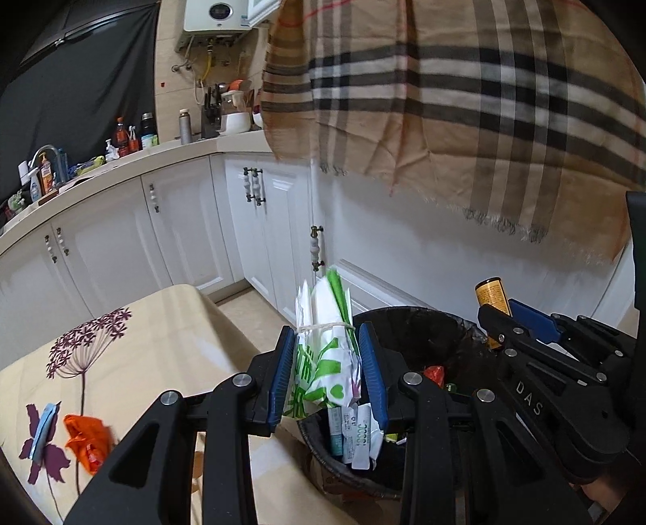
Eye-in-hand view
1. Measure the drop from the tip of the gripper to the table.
The tips are 7.3 cm up.
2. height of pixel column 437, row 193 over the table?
It's 9.9 cm up.
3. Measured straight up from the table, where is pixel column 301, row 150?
Its height is 12.4 cm.
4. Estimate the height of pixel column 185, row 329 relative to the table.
Its height is 0.0 cm.
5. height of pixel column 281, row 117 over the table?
It's 19.5 cm up.
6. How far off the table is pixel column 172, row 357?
It's 0.0 cm up.
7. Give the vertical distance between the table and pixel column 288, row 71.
Its height is 29.1 cm.
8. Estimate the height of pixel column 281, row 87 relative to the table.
It's 25.8 cm up.
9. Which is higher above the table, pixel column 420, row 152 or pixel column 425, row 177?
It's pixel column 420, row 152.
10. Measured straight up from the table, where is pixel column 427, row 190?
It's 9.9 cm up.
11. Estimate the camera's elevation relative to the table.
It's 17.5 cm up.
